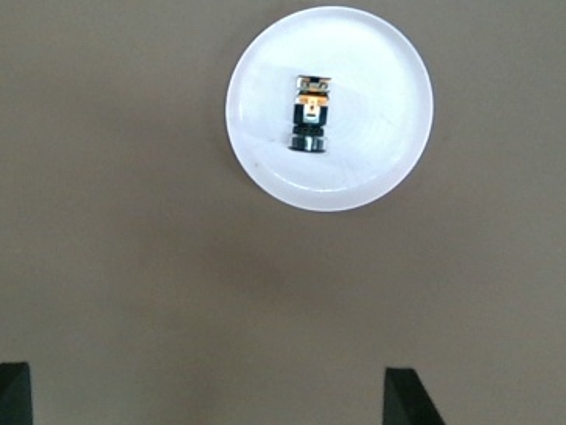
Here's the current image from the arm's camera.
(1) distance left right from fingers to the white plate @ (x=378, y=125) (cm)? Tell me briefly.
Solution: Approximately 13.0 cm right.
(2) In the tool frame, what's the up-or-down component of the offset to the white plate @ (x=378, y=125) from the tool axis (cm)? Tell me briefly.
Solution: Jog 4.9 cm up.
